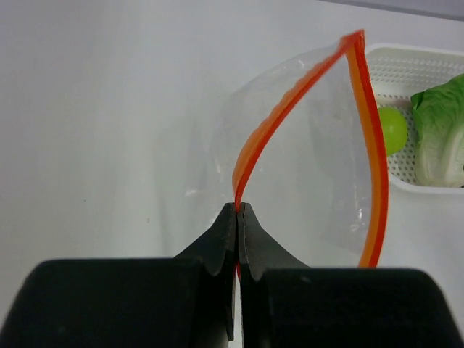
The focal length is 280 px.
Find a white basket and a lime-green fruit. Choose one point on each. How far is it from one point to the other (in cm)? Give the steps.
White basket: at (403, 70), depth ≈ 48.6 cm
Lime-green fruit: at (392, 119), depth ≈ 40.3 cm
Offset across the image ≈ 12.1 cm
Depth offset = 48.6 − 40.3 = 8.3 cm
Straight-line distance = √(offset across the image² + depth offset²) = √(12.1² + 8.3²) = 14.7 cm
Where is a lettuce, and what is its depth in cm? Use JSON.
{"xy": [438, 105], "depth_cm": 43.9}
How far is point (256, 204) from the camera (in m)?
0.41
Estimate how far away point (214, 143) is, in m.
0.42
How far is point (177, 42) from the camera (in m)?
0.47
